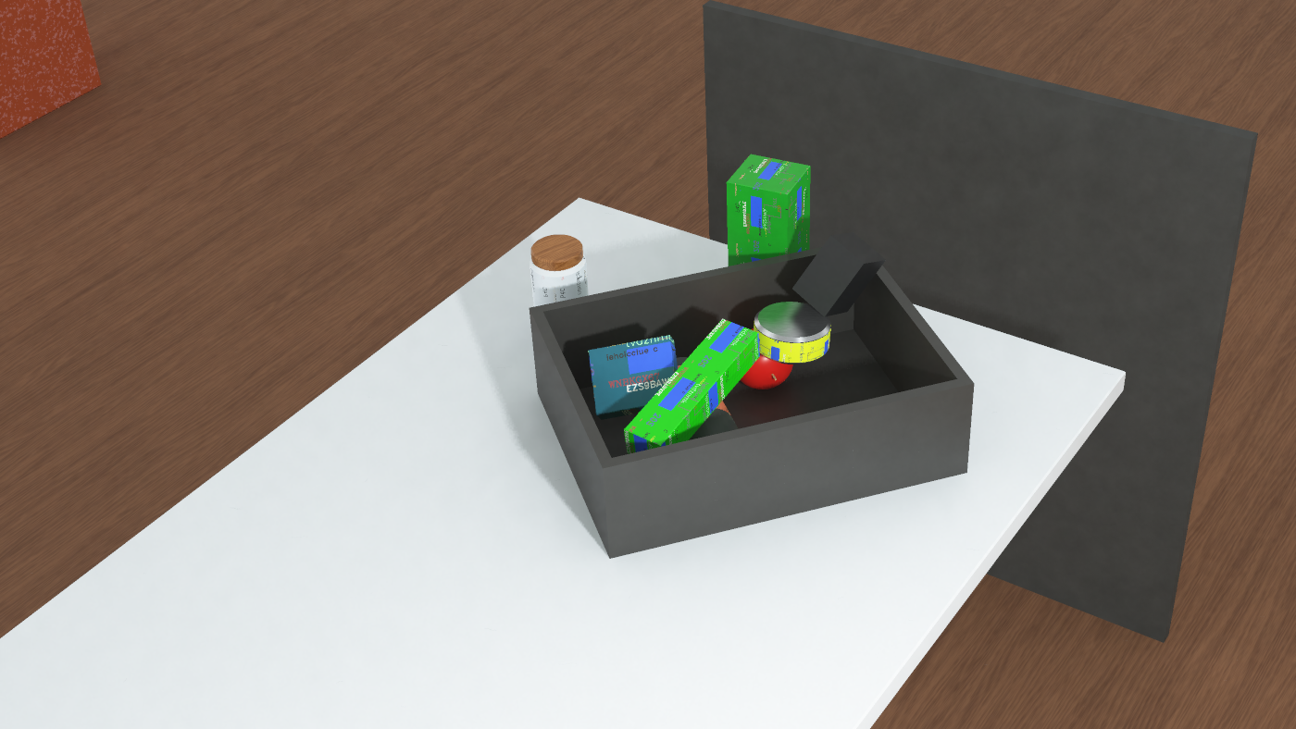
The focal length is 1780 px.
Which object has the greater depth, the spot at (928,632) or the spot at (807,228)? the spot at (807,228)
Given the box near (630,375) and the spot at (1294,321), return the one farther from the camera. the spot at (1294,321)
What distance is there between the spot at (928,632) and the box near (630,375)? 0.43 meters
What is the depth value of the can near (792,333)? 1.95 meters
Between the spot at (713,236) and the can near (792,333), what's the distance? 0.85 meters
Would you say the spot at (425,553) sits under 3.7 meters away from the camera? yes
